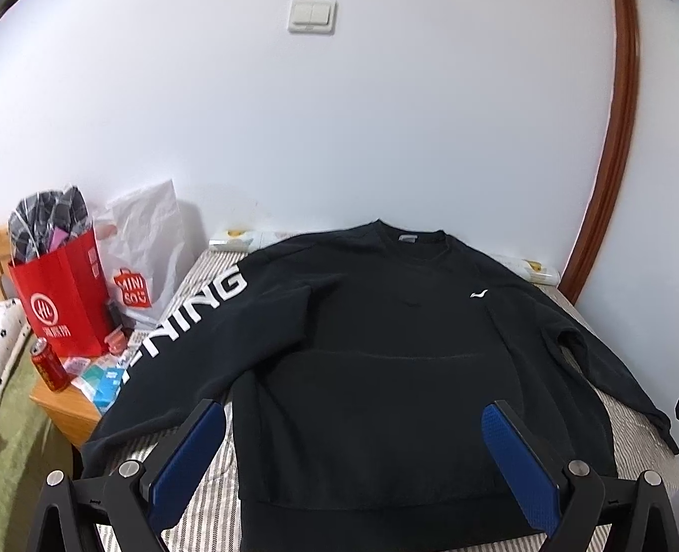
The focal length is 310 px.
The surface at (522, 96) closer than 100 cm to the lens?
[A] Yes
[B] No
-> A
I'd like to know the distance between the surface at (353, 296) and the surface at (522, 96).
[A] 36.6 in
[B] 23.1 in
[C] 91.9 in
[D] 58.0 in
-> B
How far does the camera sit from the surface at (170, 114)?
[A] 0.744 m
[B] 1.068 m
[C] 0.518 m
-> C
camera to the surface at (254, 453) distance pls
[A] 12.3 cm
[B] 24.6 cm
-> B
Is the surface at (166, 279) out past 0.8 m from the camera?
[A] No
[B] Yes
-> A
